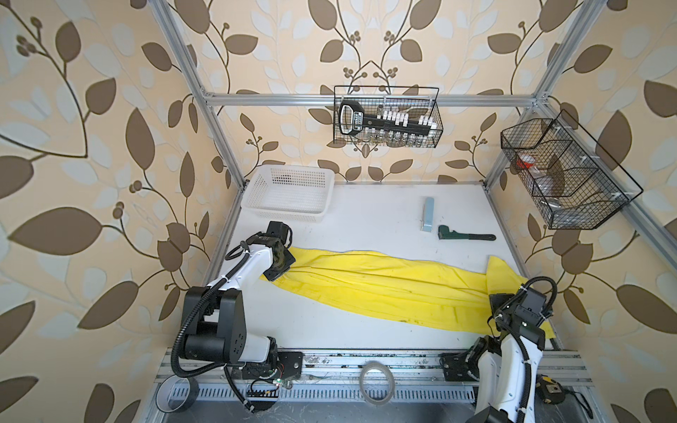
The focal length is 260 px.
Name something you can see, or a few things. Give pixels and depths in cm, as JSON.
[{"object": "side black wire basket", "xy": [572, 182], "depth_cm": 74.9}, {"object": "red white cup", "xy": [526, 161], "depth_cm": 82.6}, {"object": "back black wire basket", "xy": [406, 116], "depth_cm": 83.1}, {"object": "green pipe wrench", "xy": [443, 232], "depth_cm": 103.3}, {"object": "black socket set holder", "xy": [353, 118], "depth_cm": 86.2}, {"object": "clear tape roll", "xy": [374, 365], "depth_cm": 78.4}]
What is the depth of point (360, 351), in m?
0.78
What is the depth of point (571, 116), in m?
0.77
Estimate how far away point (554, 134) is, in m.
0.83
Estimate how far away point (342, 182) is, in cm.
126.6
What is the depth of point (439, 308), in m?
0.87
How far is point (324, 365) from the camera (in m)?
0.77
